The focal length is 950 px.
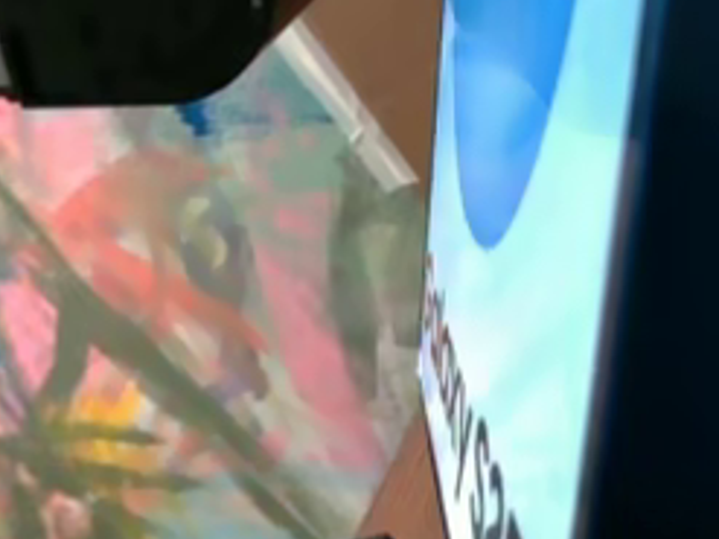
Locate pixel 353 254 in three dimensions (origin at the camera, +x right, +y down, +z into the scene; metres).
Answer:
(-0.003, -0.014, 0.949)

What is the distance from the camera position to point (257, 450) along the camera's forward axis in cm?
117.3

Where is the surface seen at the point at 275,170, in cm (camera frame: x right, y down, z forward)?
(-7.8, -9.4, 93.3)

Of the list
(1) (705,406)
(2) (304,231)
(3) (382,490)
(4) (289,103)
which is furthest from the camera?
(2) (304,231)

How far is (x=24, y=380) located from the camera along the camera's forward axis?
50.38 inches

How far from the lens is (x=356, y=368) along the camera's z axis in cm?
102.9

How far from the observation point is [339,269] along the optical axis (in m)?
0.965

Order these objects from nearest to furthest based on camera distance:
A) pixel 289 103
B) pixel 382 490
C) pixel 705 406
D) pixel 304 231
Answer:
pixel 705 406 → pixel 382 490 → pixel 289 103 → pixel 304 231

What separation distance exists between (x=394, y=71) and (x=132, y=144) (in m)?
0.318

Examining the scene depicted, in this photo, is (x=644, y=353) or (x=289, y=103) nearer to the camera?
(x=644, y=353)

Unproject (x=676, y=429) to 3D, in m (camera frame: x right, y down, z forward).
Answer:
(0.016, 0.008, 0.045)

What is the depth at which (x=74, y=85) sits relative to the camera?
0.211m

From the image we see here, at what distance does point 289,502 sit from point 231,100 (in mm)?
543

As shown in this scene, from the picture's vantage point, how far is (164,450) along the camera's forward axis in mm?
1247

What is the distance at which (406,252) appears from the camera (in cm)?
91.9

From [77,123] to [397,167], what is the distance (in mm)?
354

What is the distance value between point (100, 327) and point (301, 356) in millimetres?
267

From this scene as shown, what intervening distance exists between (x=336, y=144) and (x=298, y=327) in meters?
0.233

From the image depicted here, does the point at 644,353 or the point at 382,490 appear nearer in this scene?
the point at 644,353

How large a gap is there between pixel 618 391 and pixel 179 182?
3.178 feet

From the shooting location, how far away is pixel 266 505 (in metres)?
1.228

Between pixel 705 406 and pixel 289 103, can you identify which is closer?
pixel 705 406

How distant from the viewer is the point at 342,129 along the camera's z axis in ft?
2.857
